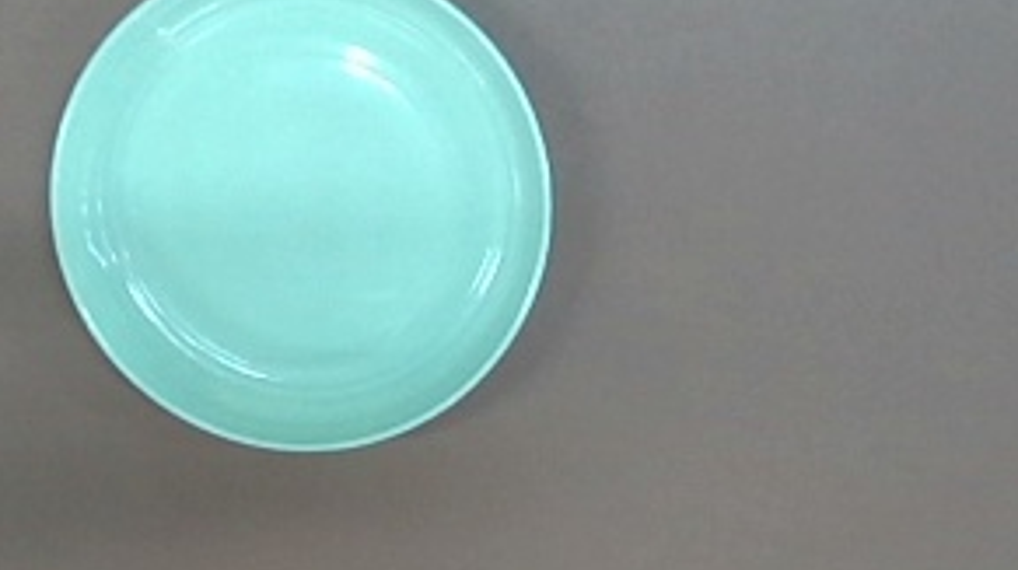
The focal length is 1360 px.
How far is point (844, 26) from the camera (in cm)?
53.8
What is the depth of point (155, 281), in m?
0.563
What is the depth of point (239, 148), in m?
0.552
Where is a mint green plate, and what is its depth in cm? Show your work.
Position in the image: (302, 208)
Opposite edges: (123, 23), (477, 377)
Size in pixels = √((477 - 123)² + (377 - 23)²) = 501 px
Actual size ≈ 19.7 cm
Distance = focal length × actual size / size in pixels = 1360 × 19.7 / 501 = 53.5 cm
